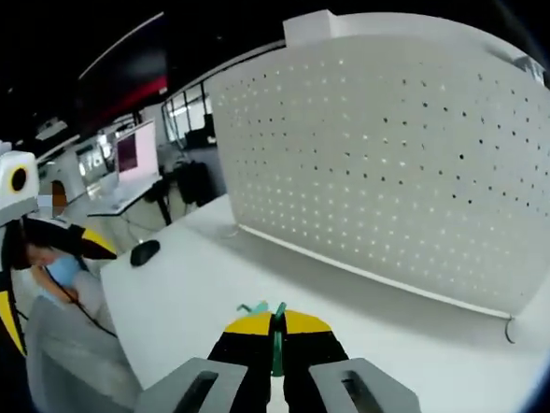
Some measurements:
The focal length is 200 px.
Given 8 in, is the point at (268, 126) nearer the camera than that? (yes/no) no
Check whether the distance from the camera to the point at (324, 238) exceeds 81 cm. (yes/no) no
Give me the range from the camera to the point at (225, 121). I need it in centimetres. Roughly 37.1 cm from the viewpoint.
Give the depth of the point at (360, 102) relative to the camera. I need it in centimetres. Depth: 20.5 cm.
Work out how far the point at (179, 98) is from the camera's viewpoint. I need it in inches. 194.1 in, roughly.
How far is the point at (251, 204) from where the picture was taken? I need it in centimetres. About 43.3 cm.
